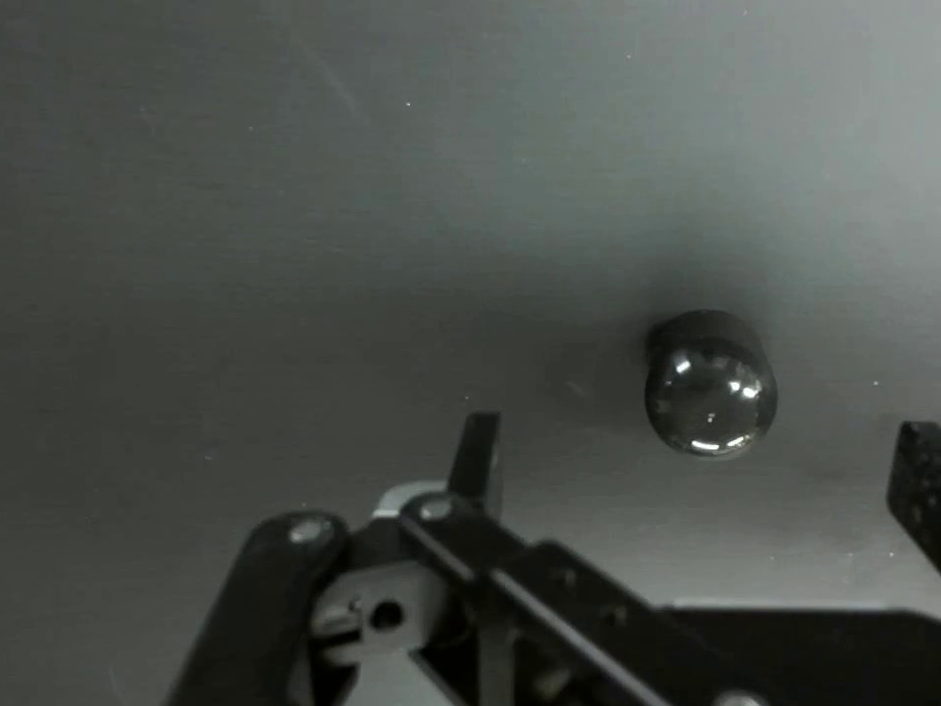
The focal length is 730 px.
Width-wise, the lid at (709, 402) comes in at 48 millimetres.
The distance from the camera to the lid at (709, 402) is 270 millimetres.
